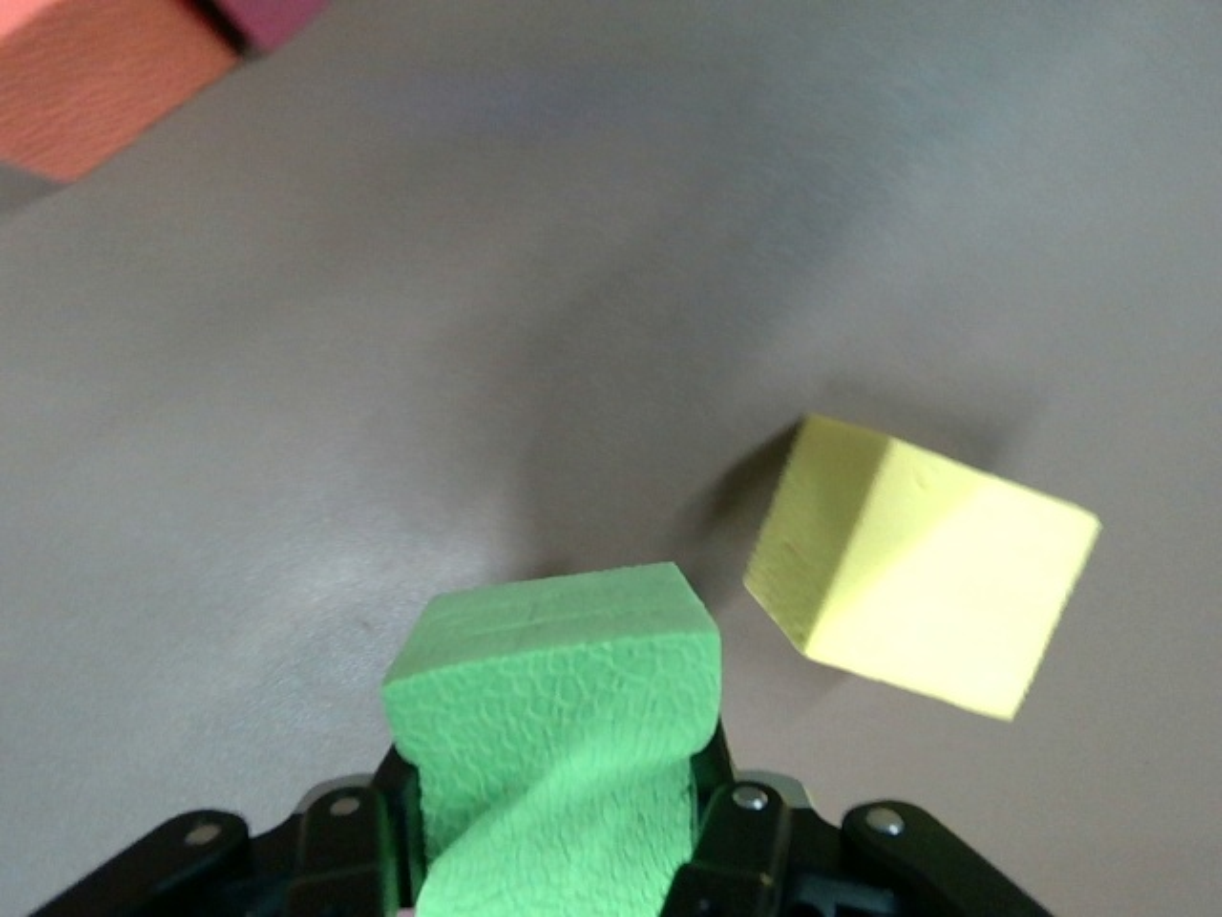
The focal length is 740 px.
**Question:** How long is the loose yellow block seen at column 921, row 566 from one end to the other?
**Answer:** 3.3 inches

**Question:** The loose yellow block seen at column 921, row 566: how wide?
**Answer:** 2.3 inches

**Question:** Work out how far the loose yellow block seen at column 921, row 566 is from the camera's viewpoint.
**Answer:** 7.3 inches

